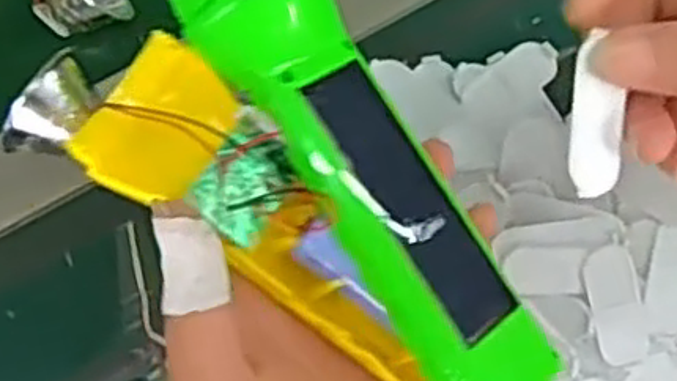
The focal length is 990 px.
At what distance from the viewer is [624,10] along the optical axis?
0.314 metres

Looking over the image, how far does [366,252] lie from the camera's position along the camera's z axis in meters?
0.301

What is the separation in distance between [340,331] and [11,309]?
0.158 m

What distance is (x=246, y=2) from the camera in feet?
0.989

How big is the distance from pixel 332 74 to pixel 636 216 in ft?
0.505

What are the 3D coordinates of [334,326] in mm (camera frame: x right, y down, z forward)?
(-1, 43, 314)

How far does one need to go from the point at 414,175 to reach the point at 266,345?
0.070 meters

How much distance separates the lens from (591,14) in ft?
1.012

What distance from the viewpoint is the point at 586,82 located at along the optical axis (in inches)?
12.12

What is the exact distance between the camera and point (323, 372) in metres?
0.307

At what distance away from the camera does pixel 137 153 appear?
304 mm

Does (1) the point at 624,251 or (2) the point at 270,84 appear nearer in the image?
(2) the point at 270,84

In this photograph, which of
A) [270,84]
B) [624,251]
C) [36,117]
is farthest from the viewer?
[624,251]

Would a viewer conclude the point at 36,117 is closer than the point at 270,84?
No

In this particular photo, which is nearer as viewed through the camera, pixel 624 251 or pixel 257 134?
pixel 257 134

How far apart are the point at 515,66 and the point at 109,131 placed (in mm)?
192

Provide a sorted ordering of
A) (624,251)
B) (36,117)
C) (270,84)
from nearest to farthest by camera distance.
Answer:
(270,84) → (36,117) → (624,251)

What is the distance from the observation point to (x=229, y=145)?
1.009ft

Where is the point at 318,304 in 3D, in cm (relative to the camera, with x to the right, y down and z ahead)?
(-0.6, 3.6, 31.4)

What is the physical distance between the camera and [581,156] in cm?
30.9

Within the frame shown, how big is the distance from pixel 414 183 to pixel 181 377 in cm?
9.3

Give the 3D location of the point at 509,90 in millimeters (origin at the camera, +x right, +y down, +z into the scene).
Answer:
(71, -42, 416)
